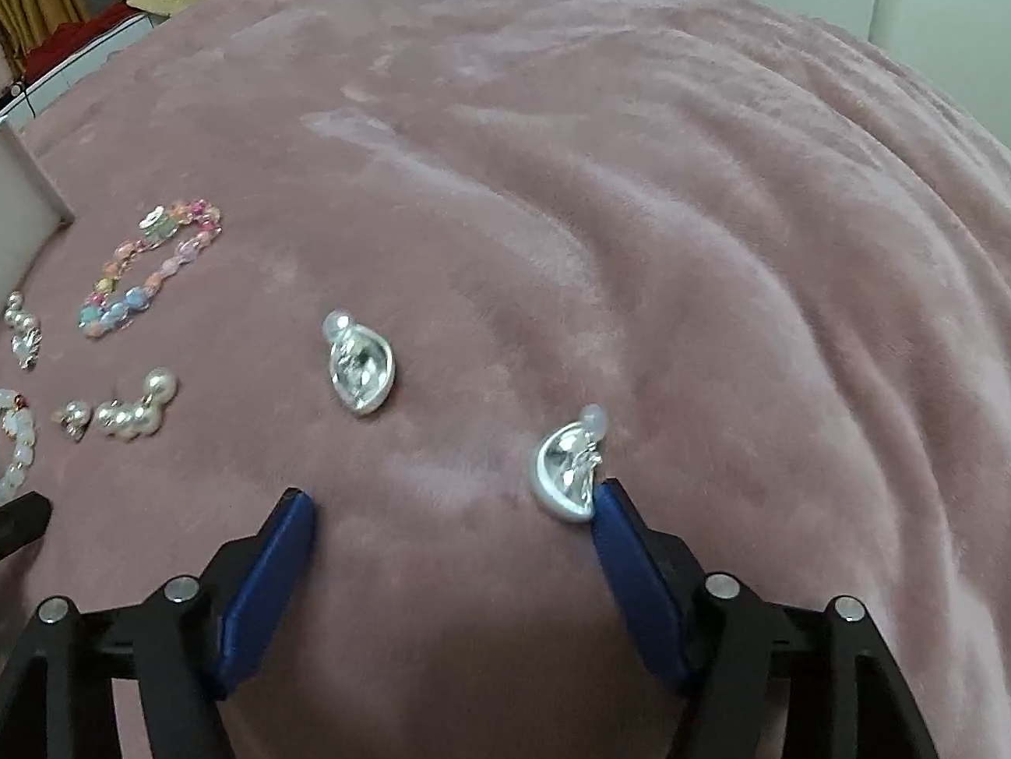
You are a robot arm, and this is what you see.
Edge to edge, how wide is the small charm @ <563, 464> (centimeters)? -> Approximately 1.6 cm.
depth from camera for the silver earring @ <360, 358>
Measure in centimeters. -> Approximately 13.3 cm.
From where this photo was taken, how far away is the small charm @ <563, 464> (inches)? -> Approximately 4.4 in.
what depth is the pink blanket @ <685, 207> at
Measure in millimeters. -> Approximately 145 mm.
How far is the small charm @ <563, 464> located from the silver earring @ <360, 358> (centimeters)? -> Approximately 6.2 cm.
